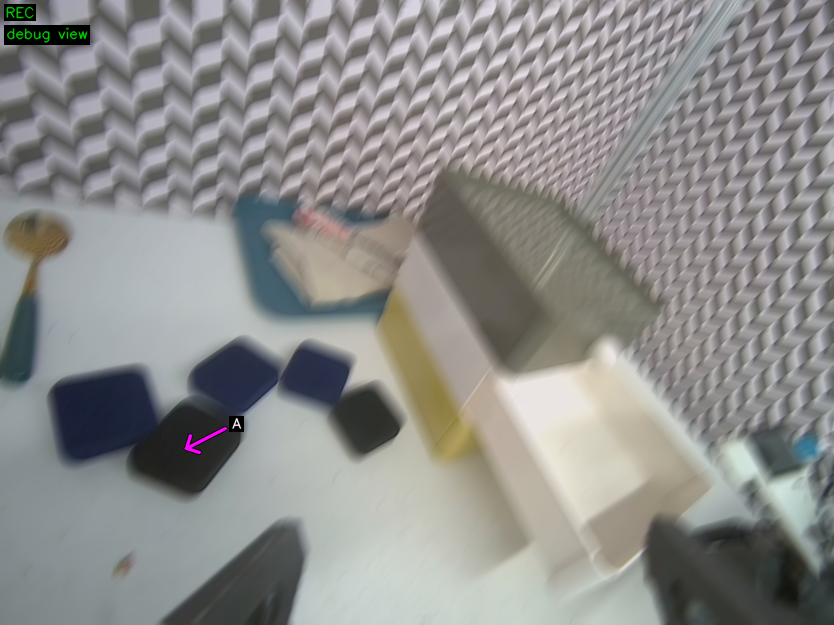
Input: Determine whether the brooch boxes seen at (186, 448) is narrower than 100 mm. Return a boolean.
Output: true
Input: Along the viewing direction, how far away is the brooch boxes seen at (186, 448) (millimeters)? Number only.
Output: 293
